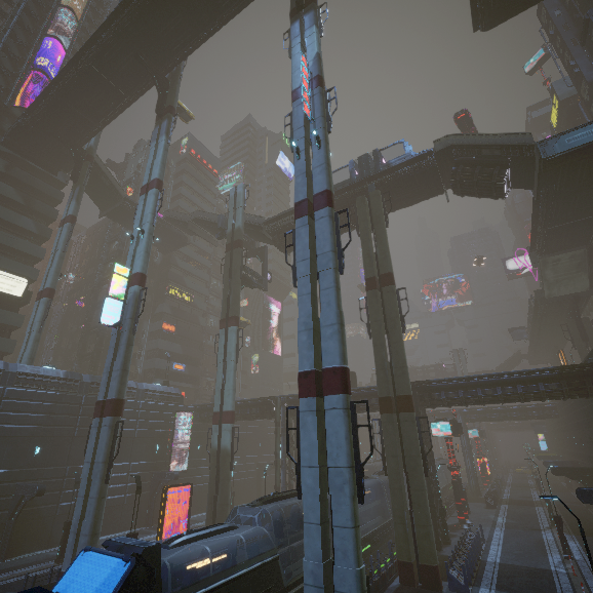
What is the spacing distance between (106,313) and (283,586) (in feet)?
60.6

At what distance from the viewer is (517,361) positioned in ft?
234

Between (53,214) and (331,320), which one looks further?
(53,214)

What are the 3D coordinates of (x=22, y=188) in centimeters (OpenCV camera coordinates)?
(-3519, -1382, 4194)

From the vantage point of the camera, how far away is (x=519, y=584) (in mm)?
18111

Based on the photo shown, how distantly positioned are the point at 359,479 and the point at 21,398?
28907 mm

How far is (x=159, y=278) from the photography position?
55.7 metres

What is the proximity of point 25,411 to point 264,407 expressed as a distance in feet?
70.0

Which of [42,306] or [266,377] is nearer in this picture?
[42,306]

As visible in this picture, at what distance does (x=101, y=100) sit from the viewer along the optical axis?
34970mm

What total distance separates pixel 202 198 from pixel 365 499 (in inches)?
2414

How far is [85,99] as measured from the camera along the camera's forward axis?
34826 millimetres

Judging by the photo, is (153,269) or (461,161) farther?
(153,269)

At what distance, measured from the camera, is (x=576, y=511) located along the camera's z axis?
36.4 metres

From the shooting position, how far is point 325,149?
1802 cm

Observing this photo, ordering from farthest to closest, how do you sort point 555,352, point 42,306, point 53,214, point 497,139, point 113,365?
point 555,352 → point 53,214 → point 42,306 → point 497,139 → point 113,365

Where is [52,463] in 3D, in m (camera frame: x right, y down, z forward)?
(-20.67, 14.16, 27.24)

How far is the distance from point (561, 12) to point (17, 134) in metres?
68.0

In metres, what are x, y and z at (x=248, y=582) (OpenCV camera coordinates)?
(-1.72, 10.29, 11.55)

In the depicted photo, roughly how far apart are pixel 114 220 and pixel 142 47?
2488cm

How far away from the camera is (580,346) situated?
40.2 meters

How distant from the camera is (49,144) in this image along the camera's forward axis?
39.7 metres

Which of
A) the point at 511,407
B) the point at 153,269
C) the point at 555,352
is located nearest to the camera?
the point at 511,407
